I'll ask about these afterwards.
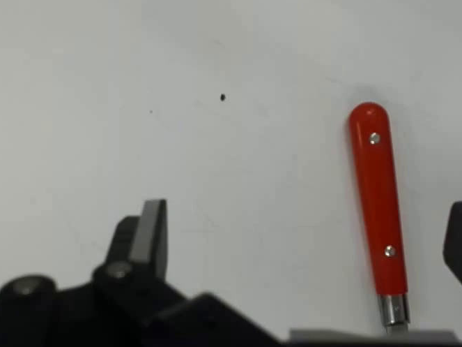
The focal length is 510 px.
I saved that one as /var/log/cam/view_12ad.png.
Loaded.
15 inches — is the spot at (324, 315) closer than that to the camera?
Yep
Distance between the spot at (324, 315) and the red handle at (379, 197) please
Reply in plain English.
In the real scene, the spot at (324, 315) and the red handle at (379, 197) are separated by 2.4 inches, point to point.
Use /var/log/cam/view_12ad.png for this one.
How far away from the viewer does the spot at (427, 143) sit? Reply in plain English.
Relative to the camera, the spot at (427, 143) sits at a depth of 9.6 inches.
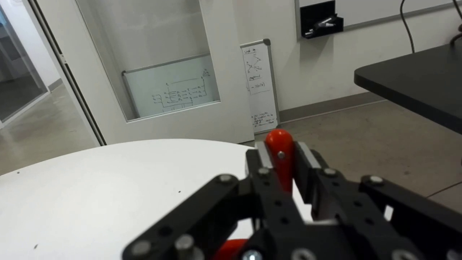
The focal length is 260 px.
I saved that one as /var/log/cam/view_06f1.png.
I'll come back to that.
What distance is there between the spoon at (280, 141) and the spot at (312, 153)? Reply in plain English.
The real-world distance between the spoon at (280, 141) and the spot at (312, 153) is approximately 0.8 inches.
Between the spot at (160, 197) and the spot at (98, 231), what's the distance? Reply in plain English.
The spot at (160, 197) and the spot at (98, 231) sit about 3.2 inches from each other.
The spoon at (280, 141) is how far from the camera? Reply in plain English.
The depth of the spoon at (280, 141) is 6.2 inches.
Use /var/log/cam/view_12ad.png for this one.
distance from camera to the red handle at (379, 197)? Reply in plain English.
Measured from the camera, the red handle at (379, 197) is 9.2 inches away.
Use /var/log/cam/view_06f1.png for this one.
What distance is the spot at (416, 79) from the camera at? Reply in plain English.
From the look of it, the spot at (416, 79) is 12.3 inches from the camera.
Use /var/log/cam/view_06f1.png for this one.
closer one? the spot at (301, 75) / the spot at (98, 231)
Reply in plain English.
Of the two, the spot at (301, 75) and the spot at (98, 231), the one nearest the camera is the spot at (98, 231).
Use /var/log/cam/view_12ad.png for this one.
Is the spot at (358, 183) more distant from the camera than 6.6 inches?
Yep
